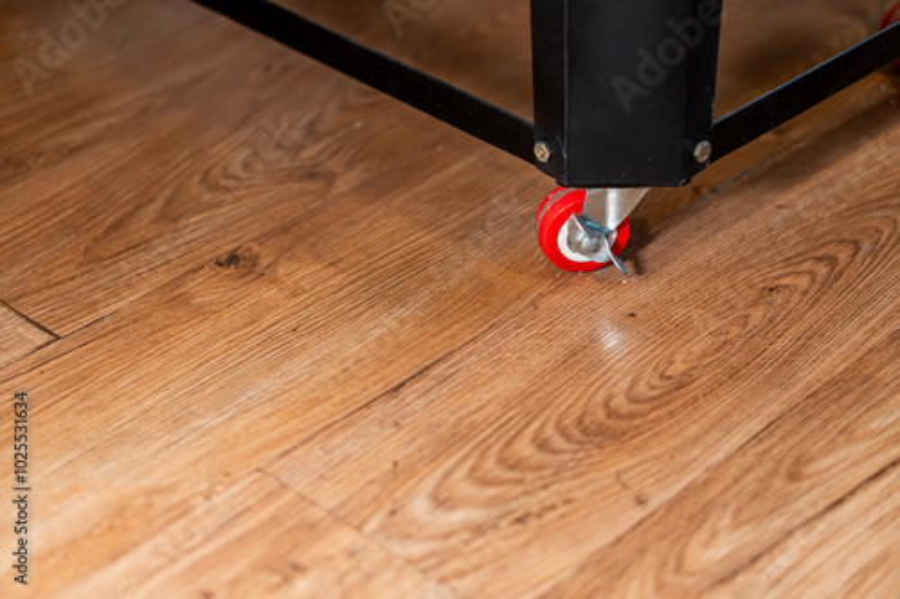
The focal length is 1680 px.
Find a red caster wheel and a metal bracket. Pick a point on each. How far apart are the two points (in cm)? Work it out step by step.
Red caster wheel: pixel (560, 232), depth ≈ 92.6 cm
Metal bracket: pixel (612, 204), depth ≈ 91.4 cm
Difference across the image ≈ 3.1 cm
Depth difference = 92.6 − 91.4 = 1.2 cm
Total distance = √(difference across the image² + depth difference²) = √(3.1² + 1.2²) = 3.3 cm
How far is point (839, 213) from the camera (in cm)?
98.3
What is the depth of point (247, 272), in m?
0.969
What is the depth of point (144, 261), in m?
0.985
